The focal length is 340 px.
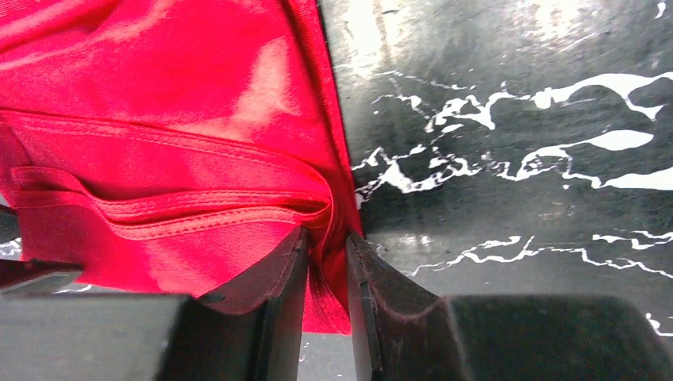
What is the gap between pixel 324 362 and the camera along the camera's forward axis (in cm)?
20.2

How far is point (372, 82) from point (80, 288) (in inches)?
9.99

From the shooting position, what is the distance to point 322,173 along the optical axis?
0.142 m

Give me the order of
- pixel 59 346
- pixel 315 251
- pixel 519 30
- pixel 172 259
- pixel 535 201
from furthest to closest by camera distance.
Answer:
1. pixel 172 259
2. pixel 315 251
3. pixel 535 201
4. pixel 519 30
5. pixel 59 346

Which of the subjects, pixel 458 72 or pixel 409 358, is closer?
pixel 409 358

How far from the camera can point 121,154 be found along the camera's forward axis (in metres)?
0.173

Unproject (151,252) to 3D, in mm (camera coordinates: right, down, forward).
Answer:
(-102, 33, 194)

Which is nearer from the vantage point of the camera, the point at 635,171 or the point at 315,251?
the point at 635,171

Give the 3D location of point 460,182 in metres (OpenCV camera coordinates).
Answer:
(0.050, -0.004, 0.130)

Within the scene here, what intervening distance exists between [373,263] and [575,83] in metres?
0.084

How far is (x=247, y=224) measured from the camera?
163 mm

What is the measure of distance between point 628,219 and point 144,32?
0.632ft

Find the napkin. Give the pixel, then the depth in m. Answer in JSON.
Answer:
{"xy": [159, 119], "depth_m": 0.157}

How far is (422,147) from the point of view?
129mm

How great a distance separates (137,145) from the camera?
0.166 m

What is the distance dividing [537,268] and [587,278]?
0.018 metres

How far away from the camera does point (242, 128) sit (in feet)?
0.476

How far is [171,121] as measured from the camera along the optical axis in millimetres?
155
